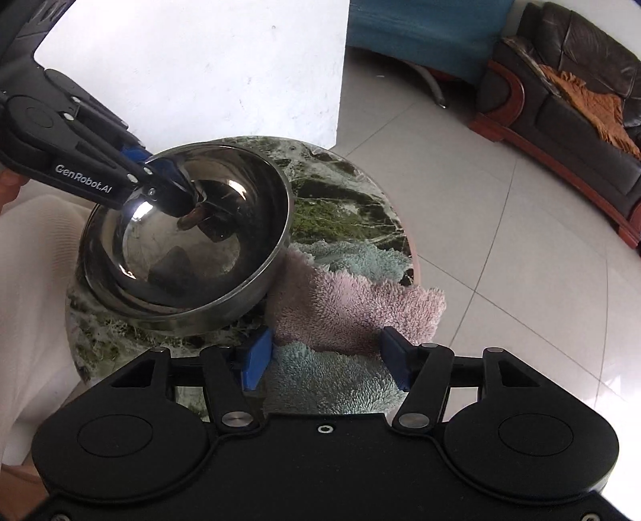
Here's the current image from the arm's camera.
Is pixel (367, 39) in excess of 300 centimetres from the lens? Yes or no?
No
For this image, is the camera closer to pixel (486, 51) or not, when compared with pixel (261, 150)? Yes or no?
No
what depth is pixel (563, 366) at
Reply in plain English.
Pixel (563, 366) appears at a camera distance of 67 centimetres.
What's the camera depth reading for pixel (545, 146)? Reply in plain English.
In camera coordinates, pixel (545, 146) has a depth of 106 centimetres.
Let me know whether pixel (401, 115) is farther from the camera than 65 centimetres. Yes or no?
Yes
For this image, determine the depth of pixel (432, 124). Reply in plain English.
Pixel (432, 124) appears at a camera distance of 128 centimetres.
